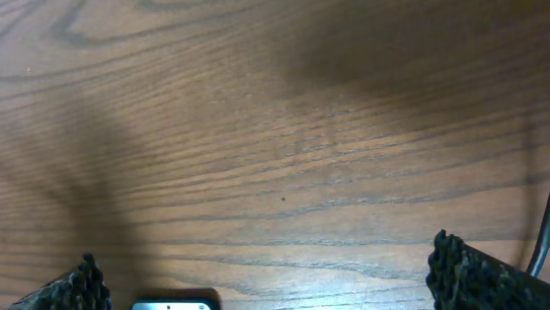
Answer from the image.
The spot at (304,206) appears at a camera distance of 8.7 inches.
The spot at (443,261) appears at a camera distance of 3.5 inches.
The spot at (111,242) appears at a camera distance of 10.4 inches.
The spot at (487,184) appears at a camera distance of 7.5 inches.
